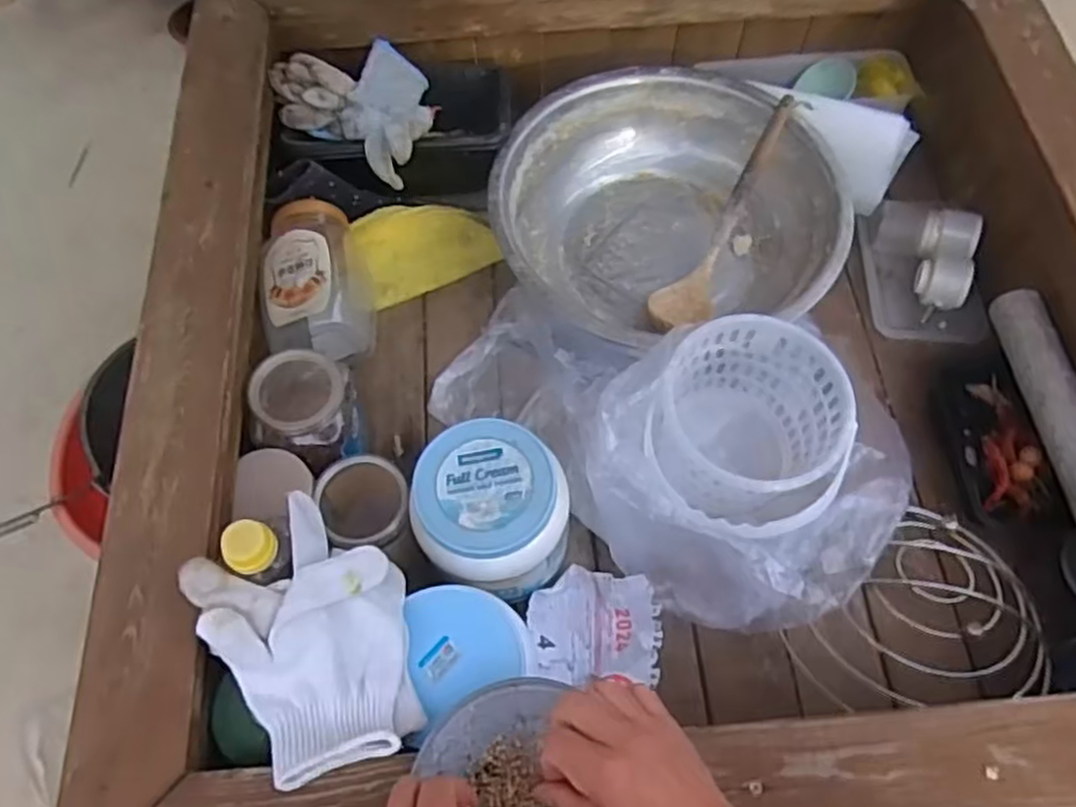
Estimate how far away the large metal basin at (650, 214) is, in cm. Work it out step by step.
Edges: (486, 205), (851, 205)
Real size ≈ 42.5 cm
Size in the image = 851 - 486 = 365 px
Focal length ≈ 770 px
Distance = focal length · real size / size in the image = 770 · 42.5 / 365 = 89.7 cm
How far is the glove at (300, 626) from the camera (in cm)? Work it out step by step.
Edges: (288, 494), (409, 733)
Real size ≈ 19.0 cm
Size in the image = √((409 - 288)² + (733 - 494)²) = 268 px
Distance = focal length · real size / size in the image = 770 · 19.0 / 268 = 54.6 cm
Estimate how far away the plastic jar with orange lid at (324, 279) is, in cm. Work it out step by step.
Edges: (319, 199), (319, 353)
Real size ≈ 16.8 cm
Size in the image = 353 - 199 = 154 px
Distance = focal length · real size / size in the image = 770 · 16.8 / 154 = 84.0 cm
